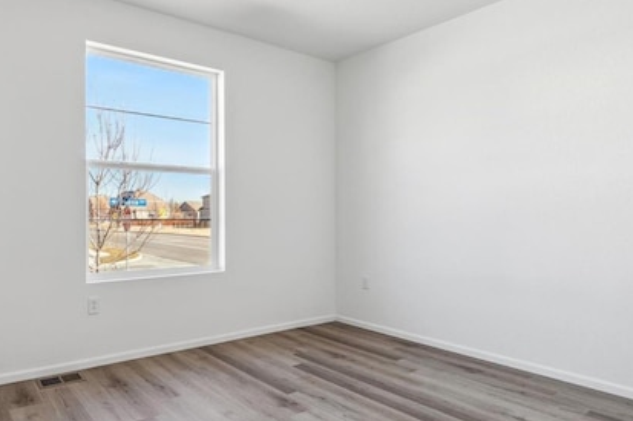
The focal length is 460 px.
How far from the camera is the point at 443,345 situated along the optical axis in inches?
153

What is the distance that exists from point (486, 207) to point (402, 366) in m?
1.34

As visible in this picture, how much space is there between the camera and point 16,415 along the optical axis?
2.31 m

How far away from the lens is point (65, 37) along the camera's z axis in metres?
2.99

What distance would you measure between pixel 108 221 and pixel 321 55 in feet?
8.67

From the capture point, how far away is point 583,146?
3.20 m

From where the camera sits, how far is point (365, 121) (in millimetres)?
4558

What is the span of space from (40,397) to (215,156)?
2223mm

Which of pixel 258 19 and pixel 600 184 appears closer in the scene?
pixel 600 184

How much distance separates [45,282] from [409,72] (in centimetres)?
337

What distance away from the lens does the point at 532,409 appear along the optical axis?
275 centimetres

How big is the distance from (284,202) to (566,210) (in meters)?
2.23

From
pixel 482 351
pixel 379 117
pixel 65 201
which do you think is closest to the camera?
pixel 65 201

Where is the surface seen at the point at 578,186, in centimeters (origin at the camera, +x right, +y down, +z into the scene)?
(166, -16, 321)

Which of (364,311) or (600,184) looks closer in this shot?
(600,184)

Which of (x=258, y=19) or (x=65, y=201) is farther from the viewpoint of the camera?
(x=258, y=19)

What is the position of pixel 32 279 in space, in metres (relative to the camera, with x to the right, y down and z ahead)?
(-1.86, 0.45, 2.84)

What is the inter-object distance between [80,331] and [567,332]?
3264mm

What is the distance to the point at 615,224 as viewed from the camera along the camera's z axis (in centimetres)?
307

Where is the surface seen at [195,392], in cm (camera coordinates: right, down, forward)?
(-74, 110, 275)

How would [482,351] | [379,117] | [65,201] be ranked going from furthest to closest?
[379,117]
[482,351]
[65,201]

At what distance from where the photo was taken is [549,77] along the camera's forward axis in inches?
132

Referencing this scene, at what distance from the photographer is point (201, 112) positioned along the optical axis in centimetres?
388
